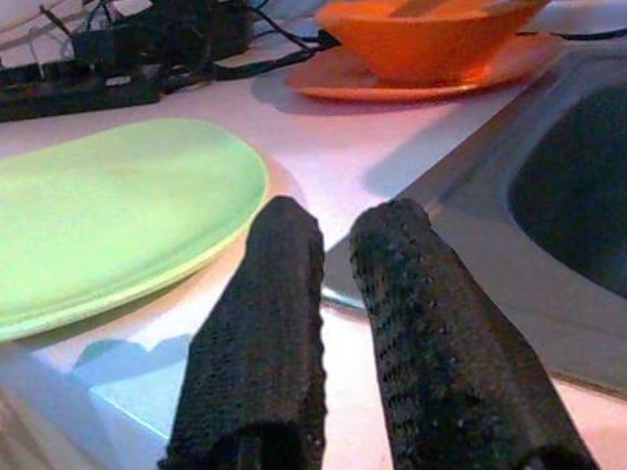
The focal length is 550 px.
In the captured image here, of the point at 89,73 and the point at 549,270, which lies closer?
the point at 549,270

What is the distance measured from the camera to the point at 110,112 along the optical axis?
1.696ft

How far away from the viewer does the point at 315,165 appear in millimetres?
307

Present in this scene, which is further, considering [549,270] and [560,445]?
[549,270]

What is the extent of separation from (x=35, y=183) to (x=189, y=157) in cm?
9.6

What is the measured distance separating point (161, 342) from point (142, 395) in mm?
25

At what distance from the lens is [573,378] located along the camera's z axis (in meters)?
0.139

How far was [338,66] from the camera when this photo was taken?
1.574 feet

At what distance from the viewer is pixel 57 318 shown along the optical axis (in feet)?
0.599

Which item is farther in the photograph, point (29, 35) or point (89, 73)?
point (29, 35)

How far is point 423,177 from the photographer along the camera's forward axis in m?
0.268

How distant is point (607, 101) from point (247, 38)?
1.552 feet

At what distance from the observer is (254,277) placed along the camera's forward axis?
0.076 m

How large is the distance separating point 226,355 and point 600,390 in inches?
4.28

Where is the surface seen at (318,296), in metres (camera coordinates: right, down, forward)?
(0.001, 0.009, 0.078)

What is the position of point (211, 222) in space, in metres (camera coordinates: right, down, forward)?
(-0.047, -0.006, 0.247)

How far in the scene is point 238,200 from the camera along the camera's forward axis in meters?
0.258

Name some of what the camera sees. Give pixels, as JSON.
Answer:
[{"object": "power strip", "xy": [34, 99]}]
